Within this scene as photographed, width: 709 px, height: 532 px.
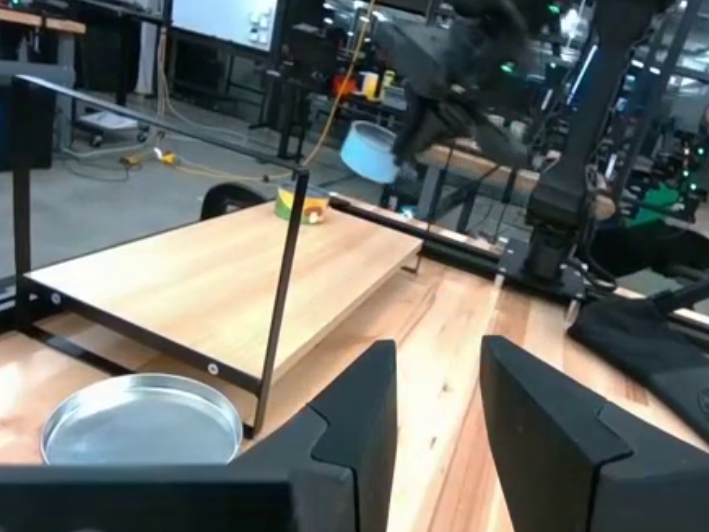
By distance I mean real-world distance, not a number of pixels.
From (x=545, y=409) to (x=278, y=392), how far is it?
0.346 metres

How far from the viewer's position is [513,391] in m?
0.083

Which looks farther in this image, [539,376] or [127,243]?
[127,243]

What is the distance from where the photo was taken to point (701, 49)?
333.8cm

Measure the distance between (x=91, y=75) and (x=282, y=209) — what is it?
11.055 ft

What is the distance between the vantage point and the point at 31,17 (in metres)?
2.574

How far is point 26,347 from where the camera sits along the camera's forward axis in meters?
0.386

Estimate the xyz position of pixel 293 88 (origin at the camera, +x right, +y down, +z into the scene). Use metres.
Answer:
(-0.400, -1.179, 3.542)

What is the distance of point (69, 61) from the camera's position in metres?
3.115

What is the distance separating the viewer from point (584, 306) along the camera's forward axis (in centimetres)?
69.1

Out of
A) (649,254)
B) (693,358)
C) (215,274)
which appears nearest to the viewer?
(215,274)

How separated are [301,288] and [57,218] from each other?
87.80 inches

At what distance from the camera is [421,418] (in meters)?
0.405

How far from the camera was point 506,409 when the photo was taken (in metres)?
0.086

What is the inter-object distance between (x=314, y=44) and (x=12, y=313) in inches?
131.30

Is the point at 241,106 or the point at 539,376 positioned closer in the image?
the point at 539,376

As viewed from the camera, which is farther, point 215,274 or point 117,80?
point 117,80

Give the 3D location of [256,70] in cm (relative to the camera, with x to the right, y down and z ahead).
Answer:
(-68.2, -136.6, 373.8)

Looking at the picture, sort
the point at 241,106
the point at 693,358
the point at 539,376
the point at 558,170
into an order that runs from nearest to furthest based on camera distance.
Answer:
1. the point at 539,376
2. the point at 693,358
3. the point at 558,170
4. the point at 241,106

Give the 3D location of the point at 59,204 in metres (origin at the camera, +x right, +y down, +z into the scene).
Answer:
(-1.340, -0.281, 2.480)

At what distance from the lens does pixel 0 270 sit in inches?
76.74

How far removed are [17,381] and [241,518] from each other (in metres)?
0.384

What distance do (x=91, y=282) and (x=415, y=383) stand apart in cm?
26.6
